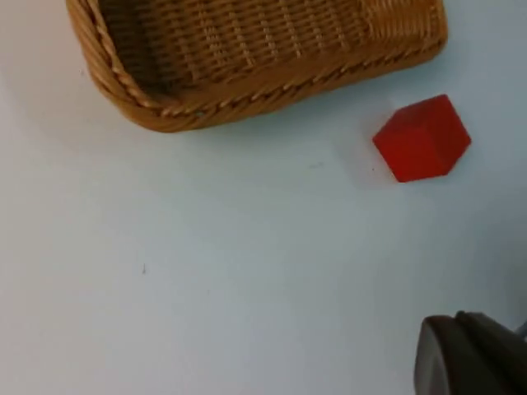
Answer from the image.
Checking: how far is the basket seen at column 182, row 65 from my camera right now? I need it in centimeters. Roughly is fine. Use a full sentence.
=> The basket seen at column 182, row 65 lies at roughly 35 centimeters from the camera.
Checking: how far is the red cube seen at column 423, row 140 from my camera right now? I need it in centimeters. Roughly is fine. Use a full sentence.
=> The red cube seen at column 423, row 140 lies at roughly 41 centimeters from the camera.
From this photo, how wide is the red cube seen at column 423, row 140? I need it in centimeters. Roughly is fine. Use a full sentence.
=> The true width of the red cube seen at column 423, row 140 is 7 centimeters.
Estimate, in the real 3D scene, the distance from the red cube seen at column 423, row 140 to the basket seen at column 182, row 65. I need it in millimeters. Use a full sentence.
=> The vector from the red cube seen at column 423, row 140 to the basket seen at column 182, row 65 has a length of 197 millimeters.
